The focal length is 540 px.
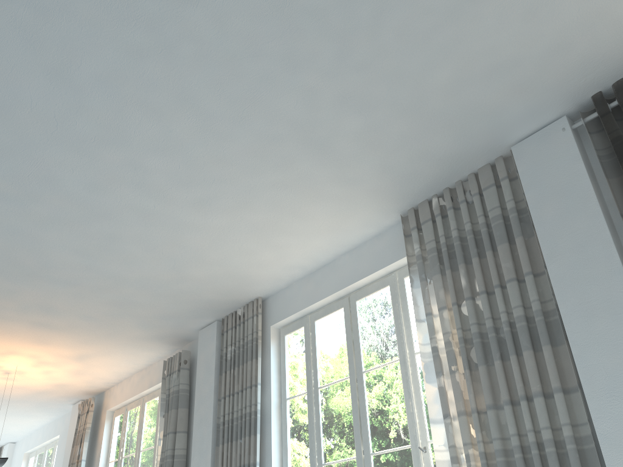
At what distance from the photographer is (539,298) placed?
3.11 m

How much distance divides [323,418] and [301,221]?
163 centimetres

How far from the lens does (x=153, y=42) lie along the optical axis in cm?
267

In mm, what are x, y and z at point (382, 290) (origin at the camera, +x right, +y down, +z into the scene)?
(573, 406, 4322)

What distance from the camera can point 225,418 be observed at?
203 inches

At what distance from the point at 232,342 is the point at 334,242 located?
173 centimetres

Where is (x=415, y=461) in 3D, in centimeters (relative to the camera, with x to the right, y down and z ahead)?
(69, 148, 361)

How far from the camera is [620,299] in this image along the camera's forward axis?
270cm

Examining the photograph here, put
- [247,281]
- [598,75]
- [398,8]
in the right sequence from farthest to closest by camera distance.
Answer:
[247,281] → [598,75] → [398,8]

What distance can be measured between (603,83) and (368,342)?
2408 millimetres

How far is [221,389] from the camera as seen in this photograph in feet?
17.8

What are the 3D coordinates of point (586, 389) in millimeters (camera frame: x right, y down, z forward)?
(1374, 746, 2699)

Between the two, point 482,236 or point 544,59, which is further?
point 482,236

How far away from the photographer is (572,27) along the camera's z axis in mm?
2710

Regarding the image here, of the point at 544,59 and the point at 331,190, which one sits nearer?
the point at 544,59

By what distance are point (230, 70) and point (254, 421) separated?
3.19 metres

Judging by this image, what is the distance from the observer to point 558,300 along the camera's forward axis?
295 centimetres

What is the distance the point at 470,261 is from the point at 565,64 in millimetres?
1316

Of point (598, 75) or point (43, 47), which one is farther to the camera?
point (598, 75)

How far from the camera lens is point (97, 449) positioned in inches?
300

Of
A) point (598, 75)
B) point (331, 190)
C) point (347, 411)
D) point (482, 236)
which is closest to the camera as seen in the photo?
point (598, 75)

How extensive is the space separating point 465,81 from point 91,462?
7.32 meters

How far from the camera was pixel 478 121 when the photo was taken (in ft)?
10.8
